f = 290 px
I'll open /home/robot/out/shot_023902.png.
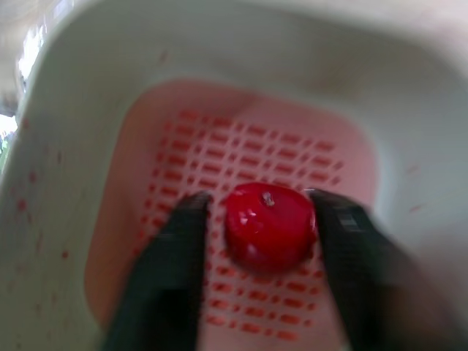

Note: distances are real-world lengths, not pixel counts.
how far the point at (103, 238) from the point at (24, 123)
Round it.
7 centimetres

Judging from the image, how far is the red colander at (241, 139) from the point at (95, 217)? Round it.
8 centimetres

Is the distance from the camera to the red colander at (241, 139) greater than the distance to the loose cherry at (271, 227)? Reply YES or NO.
YES

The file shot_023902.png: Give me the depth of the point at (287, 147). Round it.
14 centimetres

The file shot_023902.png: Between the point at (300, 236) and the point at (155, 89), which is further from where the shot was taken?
The point at (155, 89)

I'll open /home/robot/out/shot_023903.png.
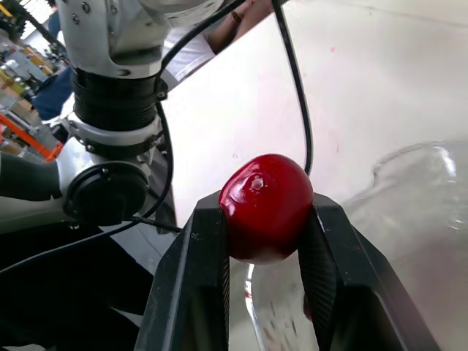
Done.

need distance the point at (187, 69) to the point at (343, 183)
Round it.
73 centimetres

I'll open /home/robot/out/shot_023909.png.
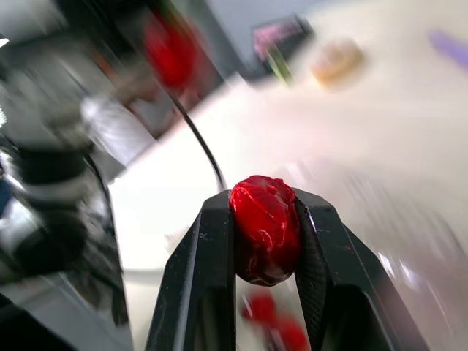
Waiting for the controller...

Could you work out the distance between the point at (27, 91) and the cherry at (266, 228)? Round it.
21 centimetres

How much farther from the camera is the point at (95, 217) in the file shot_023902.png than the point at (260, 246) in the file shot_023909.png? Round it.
6 centimetres

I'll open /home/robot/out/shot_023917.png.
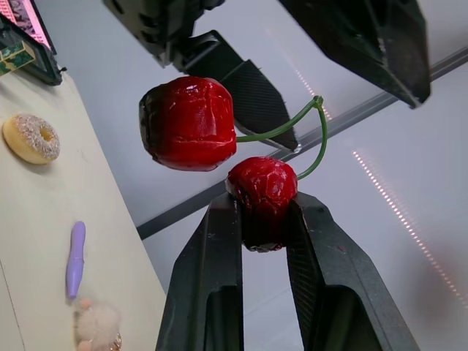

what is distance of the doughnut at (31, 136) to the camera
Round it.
38 centimetres

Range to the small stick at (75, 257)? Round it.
37 centimetres

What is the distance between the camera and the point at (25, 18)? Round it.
82 centimetres

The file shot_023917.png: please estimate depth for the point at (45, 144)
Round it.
40 centimetres

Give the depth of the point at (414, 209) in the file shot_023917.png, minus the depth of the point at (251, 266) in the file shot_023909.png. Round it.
65 centimetres

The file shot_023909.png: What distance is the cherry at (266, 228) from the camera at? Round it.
7 centimetres

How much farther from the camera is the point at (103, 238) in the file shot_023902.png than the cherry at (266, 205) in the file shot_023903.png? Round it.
6 centimetres

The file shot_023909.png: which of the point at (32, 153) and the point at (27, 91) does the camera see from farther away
The point at (32, 153)

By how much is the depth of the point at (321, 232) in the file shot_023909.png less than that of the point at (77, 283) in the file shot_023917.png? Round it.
28 centimetres

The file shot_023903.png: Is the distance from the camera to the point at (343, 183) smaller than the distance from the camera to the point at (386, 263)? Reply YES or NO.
NO

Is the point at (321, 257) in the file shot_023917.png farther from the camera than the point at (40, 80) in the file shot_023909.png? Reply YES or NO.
NO

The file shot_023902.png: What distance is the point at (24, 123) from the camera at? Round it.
8 centimetres

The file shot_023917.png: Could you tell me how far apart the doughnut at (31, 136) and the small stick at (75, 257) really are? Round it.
17 centimetres

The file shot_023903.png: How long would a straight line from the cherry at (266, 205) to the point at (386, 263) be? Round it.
3 centimetres

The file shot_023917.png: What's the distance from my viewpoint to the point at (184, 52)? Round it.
14 centimetres

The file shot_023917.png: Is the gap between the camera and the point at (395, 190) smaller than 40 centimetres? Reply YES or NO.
NO

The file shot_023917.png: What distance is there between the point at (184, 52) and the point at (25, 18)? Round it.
99 centimetres

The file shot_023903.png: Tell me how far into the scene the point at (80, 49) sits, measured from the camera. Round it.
18 centimetres

